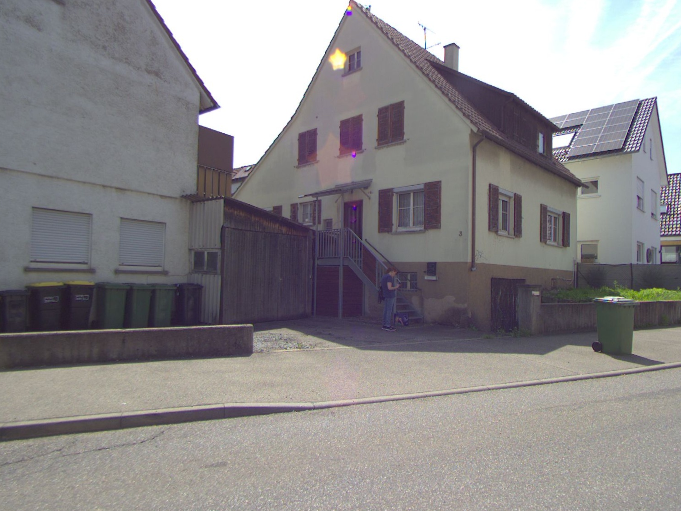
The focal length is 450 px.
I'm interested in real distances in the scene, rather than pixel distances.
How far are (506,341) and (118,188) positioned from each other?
9.84 metres

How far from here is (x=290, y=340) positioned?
9533 millimetres

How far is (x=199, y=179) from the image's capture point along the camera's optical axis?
1330 cm

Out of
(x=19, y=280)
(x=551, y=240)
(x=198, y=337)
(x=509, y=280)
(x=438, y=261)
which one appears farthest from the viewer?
(x=551, y=240)

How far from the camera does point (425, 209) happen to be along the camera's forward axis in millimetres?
13065

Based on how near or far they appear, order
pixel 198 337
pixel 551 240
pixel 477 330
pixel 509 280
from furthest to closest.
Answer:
pixel 551 240
pixel 509 280
pixel 477 330
pixel 198 337

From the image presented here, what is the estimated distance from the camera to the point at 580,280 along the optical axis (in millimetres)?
18640

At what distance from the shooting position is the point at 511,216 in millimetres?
14310

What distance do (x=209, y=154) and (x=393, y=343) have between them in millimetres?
8106

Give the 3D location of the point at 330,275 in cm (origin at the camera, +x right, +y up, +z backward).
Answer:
(-33, -60, -1420)

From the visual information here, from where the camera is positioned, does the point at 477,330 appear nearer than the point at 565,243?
Yes

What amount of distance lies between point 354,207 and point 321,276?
2.74m

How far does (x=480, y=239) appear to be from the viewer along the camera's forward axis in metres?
12.8

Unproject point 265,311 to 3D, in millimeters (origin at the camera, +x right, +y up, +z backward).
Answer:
(-2193, -1559, -13169)

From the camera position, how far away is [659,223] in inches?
1147

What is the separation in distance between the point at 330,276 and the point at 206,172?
4.79 metres

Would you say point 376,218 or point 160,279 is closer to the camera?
point 160,279

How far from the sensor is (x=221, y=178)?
45.8ft

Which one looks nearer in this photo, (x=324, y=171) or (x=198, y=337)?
(x=198, y=337)

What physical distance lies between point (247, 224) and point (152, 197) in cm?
252

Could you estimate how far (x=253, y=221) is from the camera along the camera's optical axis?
12900mm

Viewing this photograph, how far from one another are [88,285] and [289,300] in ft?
18.3

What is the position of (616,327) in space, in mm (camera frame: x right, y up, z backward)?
(5304, -1337, -8435)
